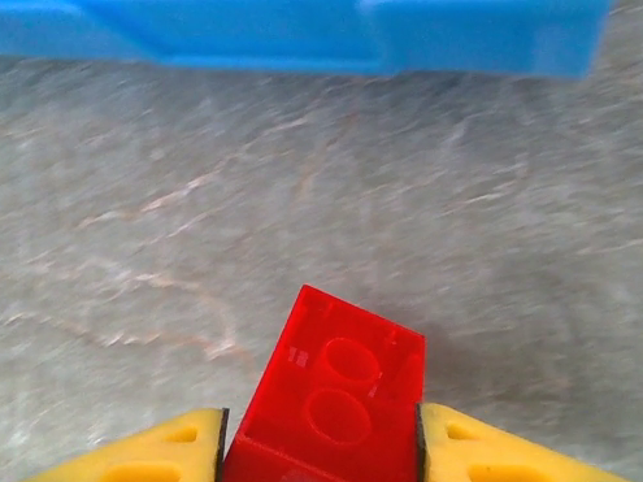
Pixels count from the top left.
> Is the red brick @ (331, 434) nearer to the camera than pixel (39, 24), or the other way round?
The red brick @ (331, 434).
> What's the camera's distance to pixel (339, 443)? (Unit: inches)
~3.3 inches.
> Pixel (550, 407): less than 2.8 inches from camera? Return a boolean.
False
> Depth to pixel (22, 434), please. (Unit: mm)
~183 millimetres.
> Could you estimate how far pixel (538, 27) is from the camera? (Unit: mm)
~89 millimetres.
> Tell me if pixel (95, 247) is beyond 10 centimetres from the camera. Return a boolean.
True
